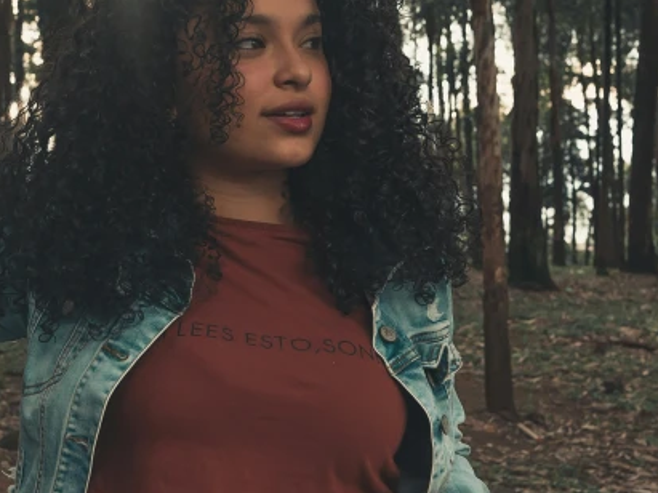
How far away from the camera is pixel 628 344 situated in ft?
50.9

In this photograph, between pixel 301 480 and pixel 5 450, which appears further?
pixel 5 450

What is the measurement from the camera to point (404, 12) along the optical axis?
300 cm

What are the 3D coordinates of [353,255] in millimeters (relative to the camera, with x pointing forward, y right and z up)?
(2433, 46, -17)

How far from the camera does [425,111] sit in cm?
276

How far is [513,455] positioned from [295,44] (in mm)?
7903

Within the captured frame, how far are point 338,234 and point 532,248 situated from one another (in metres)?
18.2

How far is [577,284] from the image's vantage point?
22.5 meters

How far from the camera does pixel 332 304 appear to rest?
242 centimetres

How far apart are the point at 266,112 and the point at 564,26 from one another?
37.7 m

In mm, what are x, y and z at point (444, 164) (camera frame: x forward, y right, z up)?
(2763, 253, 182)

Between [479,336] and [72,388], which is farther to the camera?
[479,336]

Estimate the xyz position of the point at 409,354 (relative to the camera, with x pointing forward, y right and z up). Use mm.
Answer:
(2452, 154, -209)

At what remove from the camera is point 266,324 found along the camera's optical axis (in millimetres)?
2279

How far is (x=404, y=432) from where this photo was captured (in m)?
2.44

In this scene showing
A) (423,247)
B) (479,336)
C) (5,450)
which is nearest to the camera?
(423,247)

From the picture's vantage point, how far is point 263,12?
2.41 meters

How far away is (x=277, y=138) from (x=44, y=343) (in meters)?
0.58

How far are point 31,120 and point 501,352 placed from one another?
8614 mm

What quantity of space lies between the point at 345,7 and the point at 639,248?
915 inches

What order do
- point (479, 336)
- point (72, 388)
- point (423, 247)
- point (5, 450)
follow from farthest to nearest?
point (479, 336), point (5, 450), point (423, 247), point (72, 388)

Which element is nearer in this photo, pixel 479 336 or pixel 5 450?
pixel 5 450

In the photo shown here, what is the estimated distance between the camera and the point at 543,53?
4618 cm
